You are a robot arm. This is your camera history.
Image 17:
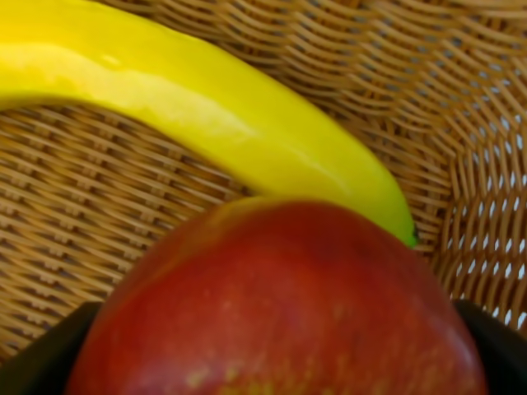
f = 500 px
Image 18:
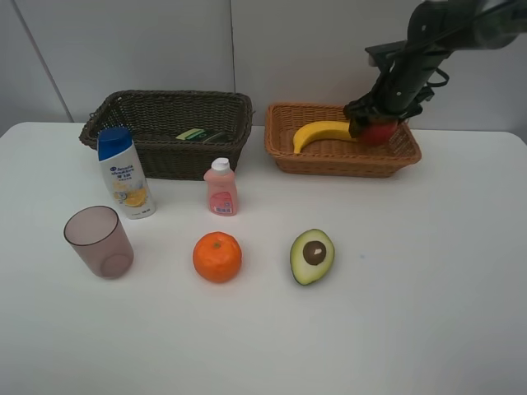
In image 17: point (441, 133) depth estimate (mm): 187
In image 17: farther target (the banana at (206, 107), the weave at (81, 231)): weave
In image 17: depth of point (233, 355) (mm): 73
